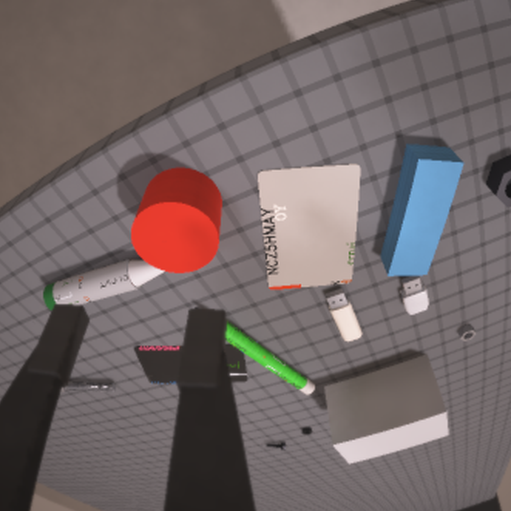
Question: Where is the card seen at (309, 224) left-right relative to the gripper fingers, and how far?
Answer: Right by 2.3in

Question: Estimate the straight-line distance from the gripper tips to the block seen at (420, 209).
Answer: Approx. 6.2in

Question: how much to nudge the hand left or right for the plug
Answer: Right by 3.5in

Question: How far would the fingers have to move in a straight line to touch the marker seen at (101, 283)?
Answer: Approx. 5.5in

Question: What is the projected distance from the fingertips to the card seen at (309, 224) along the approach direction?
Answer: Approx. 4.5in

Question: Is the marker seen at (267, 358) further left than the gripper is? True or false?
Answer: False

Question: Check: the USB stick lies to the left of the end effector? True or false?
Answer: False

